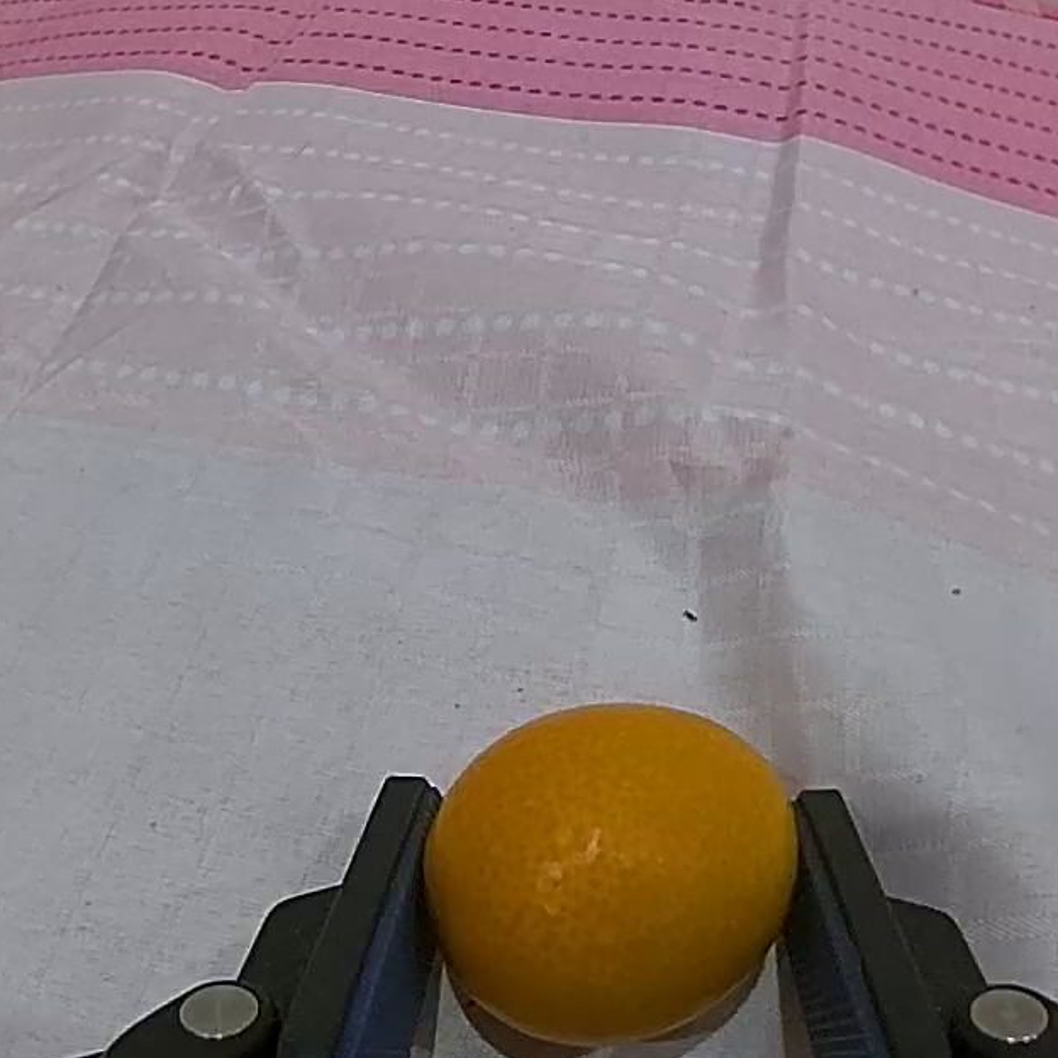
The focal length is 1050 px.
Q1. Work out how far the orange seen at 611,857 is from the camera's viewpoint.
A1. around 9.4 cm

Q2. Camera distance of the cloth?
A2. around 17.3 cm

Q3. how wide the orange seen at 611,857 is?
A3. around 3.7 cm

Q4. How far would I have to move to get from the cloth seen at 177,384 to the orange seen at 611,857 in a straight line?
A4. around 12.5 cm

